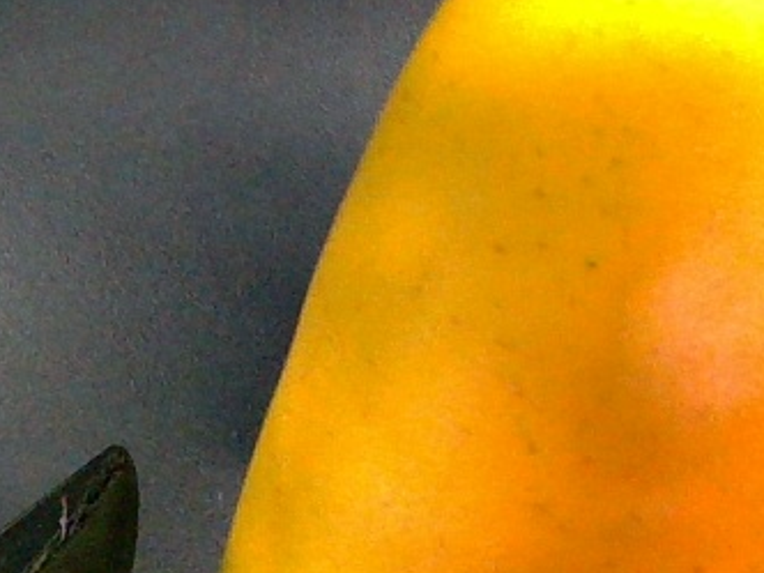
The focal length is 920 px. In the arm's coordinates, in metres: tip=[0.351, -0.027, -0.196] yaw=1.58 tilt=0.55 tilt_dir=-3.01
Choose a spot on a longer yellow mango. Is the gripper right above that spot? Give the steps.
Longer yellow mango: pixel (617, 454)
Where the gripper would land: (509, 487)
Error right in the image ≈ 0.007 m
Error up in the image ≈ 0.010 m
Image right, in the arm's axes = (cos(yaw), sin(yaw)) = (cos(1.58), sin(1.58)) = (-0.009, 1.000)
Image up, in the arm's axes = (-sin(yaw), cos(yaw)) = (-1.000, -0.009)
Move = error right × image right + error up × image up = 0.007 × (-0.009, 1.000) + 0.010 × (-1.000, -0.009) = (-0.010, 0.007) m
New position = tip + move = (0.351, -0.027) + (-0.010, 0.007) = (0.341, -0.020) m
Length of the move = √((-0.010)² + 0.007²) = 0.012 m
Lined up (within 0.02 m)? 0.012 < 0.02, so yes
